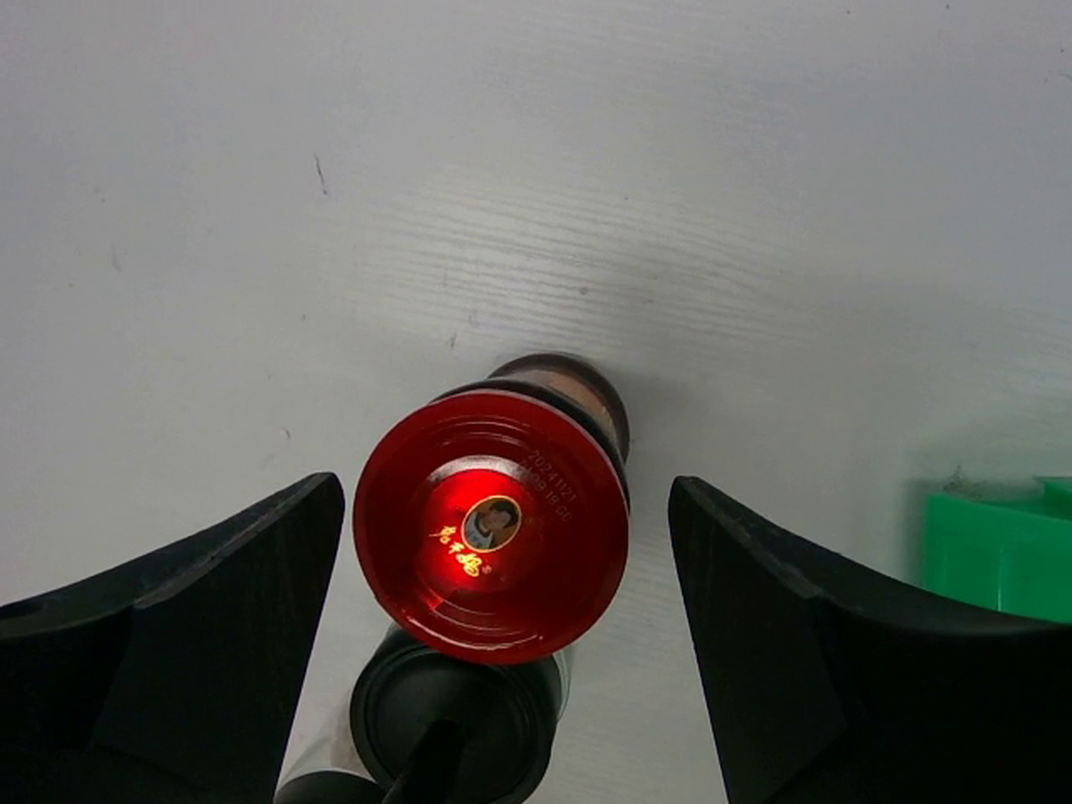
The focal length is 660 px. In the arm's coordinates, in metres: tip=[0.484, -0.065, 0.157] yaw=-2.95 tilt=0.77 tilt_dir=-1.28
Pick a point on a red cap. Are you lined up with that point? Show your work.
Red cap: at (489, 525)
Where the gripper would land if lowered straight down: (505, 486)
Error right in the picture ≈ -0.003 m
Error up in the picture ≈ -0.009 m
Picture right, in the arm's axes = (cos(yaw), sin(yaw)) = (cos(-2.95), sin(-2.95)) = (-0.982, -0.190)
Picture up, in the arm's axes = (-sin(yaw), cos(yaw)) = (0.190, -0.982)
Move = error right · picture right + error up · picture up = -0.003 · (-0.982, -0.190) + (-0.009) · (0.190, -0.982) = (0.001, 0.009) m
New position = tip + move = (0.484, -0.065) + (0.001, 0.009) = (0.485, -0.056) m
Length of the move = √(0.001² + 0.009²) = 0.009 m
Lined up (within 0.02 m)? 0.009 < 0.02, so yes
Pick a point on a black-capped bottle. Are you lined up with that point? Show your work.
Black-capped bottle: at (454, 722)
Where the gripper would land if lowered straight down: (505, 486)
Error right in the picture ≈ -0.018 m
Error up in the picture ≈ -0.075 m
Picture right, in the arm's axes = (cos(yaw), sin(yaw)) = (cos(-2.95), sin(-2.95)) = (-0.982, -0.190)
Picture up, in the arm's axes = (-sin(yaw), cos(yaw)) = (0.190, -0.982)
Move = error right · picture right + error up · picture up = -0.018 · (-0.982, -0.190) + (-0.075) · (0.190, -0.982) = (0.003, 0.077) m
New position = tip + move = (0.484, -0.065) + (0.003, 0.077) = (0.487, 0.012) m
Length of the move = √(0.003² + 0.077²) = 0.077 m
Lined up (within 0.02 m)? 0.077 ≥ 0.02, so no
